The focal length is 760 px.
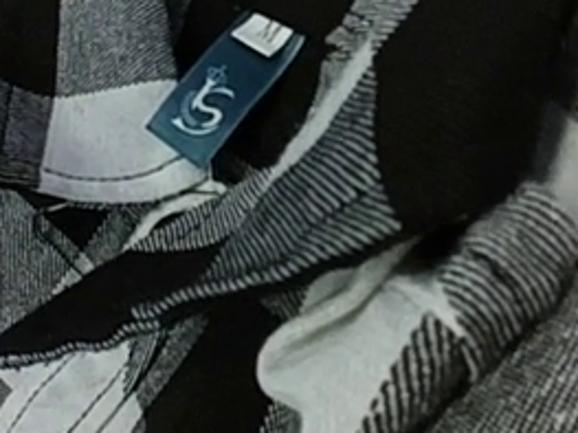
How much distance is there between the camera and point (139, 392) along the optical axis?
0.426 ft

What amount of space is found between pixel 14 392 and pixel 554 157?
12.4cm

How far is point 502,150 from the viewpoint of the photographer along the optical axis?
79 mm

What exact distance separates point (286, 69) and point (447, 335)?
0.092 meters

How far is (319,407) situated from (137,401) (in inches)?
2.38

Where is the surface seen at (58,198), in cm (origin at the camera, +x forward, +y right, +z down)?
(16.4, -5.2, -0.4)

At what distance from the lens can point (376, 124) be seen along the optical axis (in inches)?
3.38

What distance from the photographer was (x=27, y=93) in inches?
6.56

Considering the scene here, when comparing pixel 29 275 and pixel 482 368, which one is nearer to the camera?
pixel 482 368

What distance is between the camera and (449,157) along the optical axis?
7.8 cm

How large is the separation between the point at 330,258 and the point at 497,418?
2.8 centimetres

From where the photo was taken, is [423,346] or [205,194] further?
[205,194]

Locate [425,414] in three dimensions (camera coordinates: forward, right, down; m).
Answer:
(0.072, 0.013, 0.019)

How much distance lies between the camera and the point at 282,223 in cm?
9.7

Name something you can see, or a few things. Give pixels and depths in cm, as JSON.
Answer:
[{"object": "small teal label", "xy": [220, 91], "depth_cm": 15.4}]

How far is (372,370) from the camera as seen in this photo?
0.245ft

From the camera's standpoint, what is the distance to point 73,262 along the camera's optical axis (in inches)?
6.34
